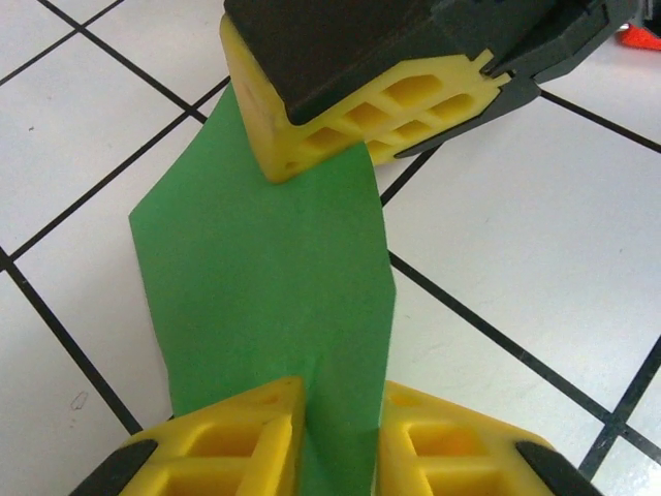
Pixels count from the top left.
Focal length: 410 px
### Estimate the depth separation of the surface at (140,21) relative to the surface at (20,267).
5.9 cm

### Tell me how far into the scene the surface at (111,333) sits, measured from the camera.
14.7 cm

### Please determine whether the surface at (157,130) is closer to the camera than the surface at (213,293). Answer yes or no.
no

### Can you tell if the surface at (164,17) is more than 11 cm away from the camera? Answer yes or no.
yes

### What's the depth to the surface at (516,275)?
14.0 cm

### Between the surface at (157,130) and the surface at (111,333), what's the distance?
9.3 cm

